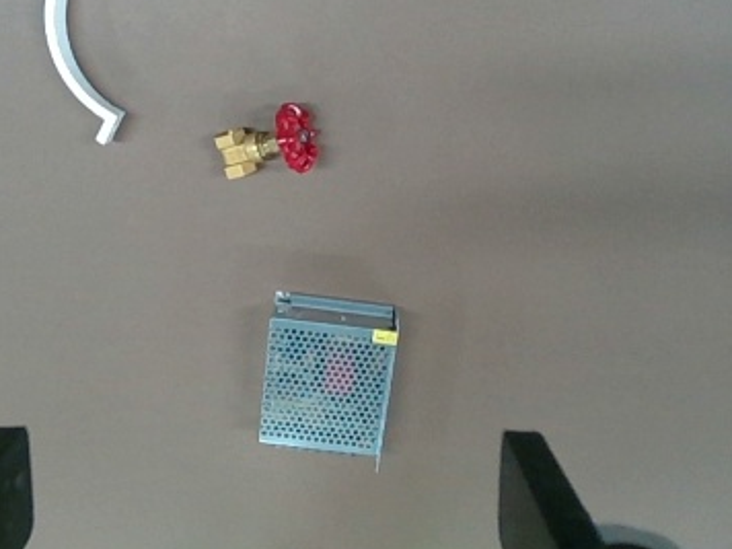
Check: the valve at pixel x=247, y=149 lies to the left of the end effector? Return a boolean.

true

